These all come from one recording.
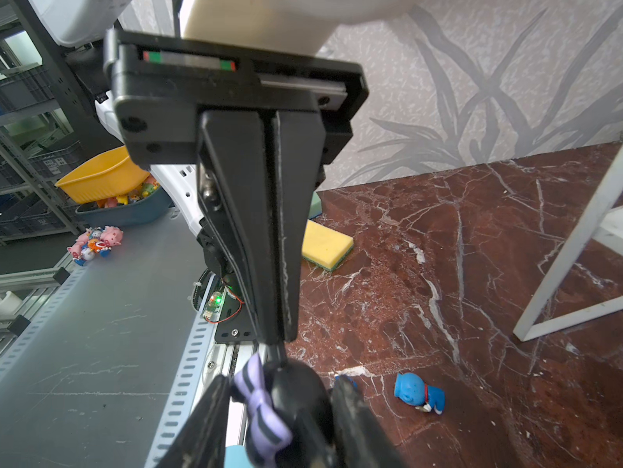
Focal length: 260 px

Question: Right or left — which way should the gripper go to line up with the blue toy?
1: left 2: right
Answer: 2

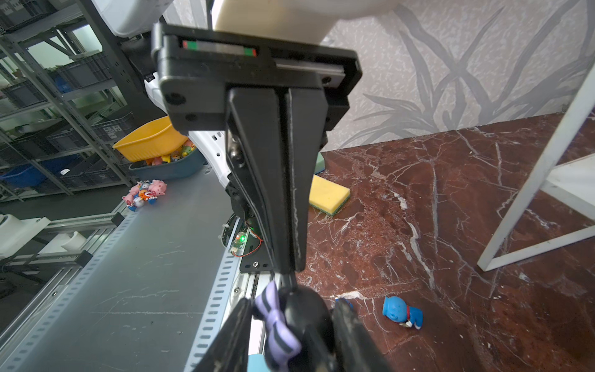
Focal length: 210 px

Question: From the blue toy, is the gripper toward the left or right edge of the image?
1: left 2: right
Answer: 1

